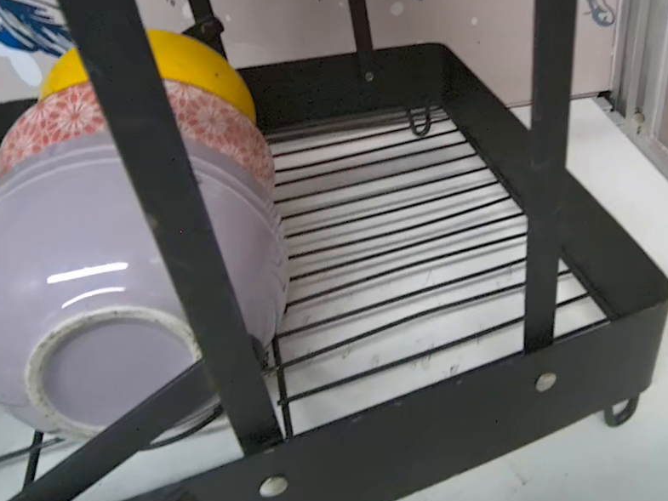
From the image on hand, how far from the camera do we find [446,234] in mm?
359

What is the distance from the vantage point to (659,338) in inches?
8.27

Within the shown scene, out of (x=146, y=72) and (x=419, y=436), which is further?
(x=419, y=436)

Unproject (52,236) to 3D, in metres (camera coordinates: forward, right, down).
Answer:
(0.219, -0.087, -0.006)

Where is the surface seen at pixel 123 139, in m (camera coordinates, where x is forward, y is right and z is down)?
(0.131, -0.040, -0.022)

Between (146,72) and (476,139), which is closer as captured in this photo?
(146,72)

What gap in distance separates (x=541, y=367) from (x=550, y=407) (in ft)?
0.091

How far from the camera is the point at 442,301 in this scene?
1.042 feet

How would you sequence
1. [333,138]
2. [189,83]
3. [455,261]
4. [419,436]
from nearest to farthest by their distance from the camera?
1. [419,436]
2. [189,83]
3. [455,261]
4. [333,138]

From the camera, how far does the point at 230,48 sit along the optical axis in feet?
1.599

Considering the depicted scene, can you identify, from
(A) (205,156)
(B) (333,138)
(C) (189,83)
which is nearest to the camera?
(A) (205,156)

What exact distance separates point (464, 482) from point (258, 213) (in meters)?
0.133

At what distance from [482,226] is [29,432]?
0.800ft

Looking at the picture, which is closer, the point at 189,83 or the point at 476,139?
the point at 189,83

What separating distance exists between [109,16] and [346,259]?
0.824 feet

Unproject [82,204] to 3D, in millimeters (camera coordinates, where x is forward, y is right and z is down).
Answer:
(221, -79, -16)

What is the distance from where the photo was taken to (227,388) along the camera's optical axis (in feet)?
0.579

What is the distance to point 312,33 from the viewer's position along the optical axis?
481 mm

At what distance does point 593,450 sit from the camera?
23.6 cm

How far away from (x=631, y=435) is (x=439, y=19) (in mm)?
355

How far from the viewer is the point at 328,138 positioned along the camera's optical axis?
48.0cm

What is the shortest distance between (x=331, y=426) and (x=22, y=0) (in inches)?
16.34

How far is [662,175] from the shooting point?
0.368 m
